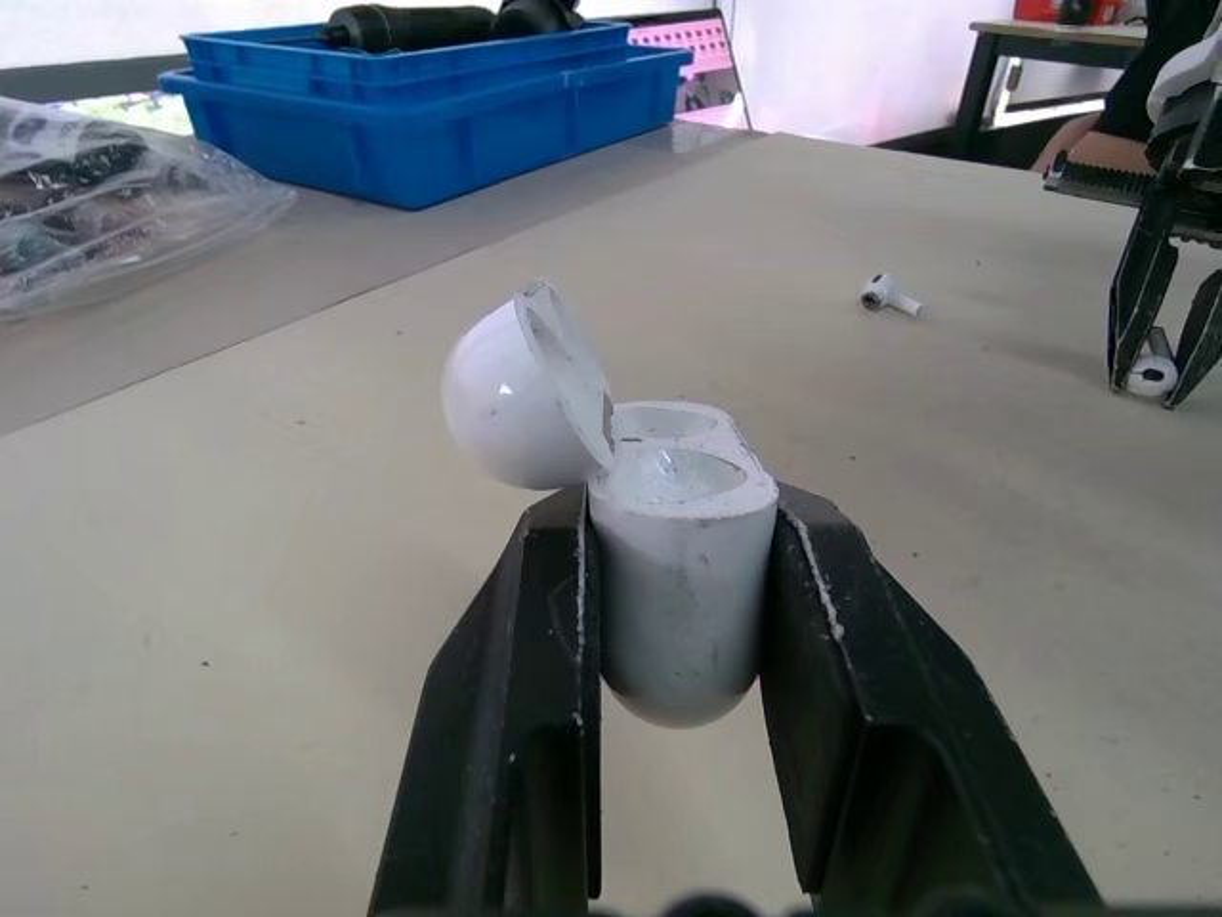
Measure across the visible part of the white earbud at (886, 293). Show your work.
Real span ≈ 2.1 cm
Opposite edges: (862, 290), (909, 297)
Span in the image = sqrt((909 - 862)^2 + (297 - 290)^2) = 48 px
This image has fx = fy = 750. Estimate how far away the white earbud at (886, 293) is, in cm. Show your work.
Distance from the camera = focal length * real span / span in the image = 750 * 2.1 / 48 = 32.8 cm
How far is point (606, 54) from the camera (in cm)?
57.6
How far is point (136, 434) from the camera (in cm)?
24.0
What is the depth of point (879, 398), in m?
0.27
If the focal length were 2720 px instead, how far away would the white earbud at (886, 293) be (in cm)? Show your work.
Distance from the camera = focal length * real span / span in the image = 2720 * 2.1 / 48 = 119.0 cm
